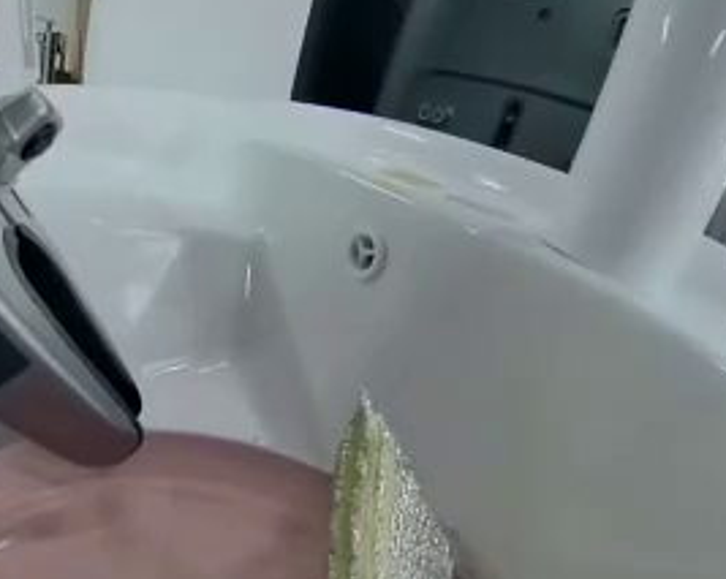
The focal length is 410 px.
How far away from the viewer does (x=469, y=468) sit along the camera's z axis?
140mm

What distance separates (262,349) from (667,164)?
0.223 m

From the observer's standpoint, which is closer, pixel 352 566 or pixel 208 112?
pixel 352 566

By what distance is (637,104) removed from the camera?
0.118 metres

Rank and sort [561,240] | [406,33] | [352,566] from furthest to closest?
[406,33] > [561,240] > [352,566]

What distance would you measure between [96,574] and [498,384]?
0.177 metres

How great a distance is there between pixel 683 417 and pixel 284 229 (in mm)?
223

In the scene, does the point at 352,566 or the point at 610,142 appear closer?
the point at 352,566

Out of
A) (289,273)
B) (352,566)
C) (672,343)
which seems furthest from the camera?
(289,273)

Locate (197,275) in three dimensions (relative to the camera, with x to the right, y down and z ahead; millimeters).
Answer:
(-105, -11, 255)

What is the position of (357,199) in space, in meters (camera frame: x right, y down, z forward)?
(-0.003, -0.045, 0.211)

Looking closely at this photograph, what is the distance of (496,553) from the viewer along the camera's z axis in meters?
0.122

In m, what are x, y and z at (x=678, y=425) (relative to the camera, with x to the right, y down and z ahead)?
(0.090, 0.034, 0.094)

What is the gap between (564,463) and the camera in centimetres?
11.5

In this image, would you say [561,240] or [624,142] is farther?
[561,240]

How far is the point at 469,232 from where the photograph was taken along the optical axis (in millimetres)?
162

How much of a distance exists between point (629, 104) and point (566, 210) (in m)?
0.044

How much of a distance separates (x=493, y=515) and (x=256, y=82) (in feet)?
1.820

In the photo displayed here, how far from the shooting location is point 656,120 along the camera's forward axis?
11.4 cm

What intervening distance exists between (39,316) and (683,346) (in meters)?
0.193

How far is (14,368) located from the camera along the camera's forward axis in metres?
0.101

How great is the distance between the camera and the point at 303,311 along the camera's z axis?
23.1 centimetres

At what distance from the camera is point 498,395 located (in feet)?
0.454
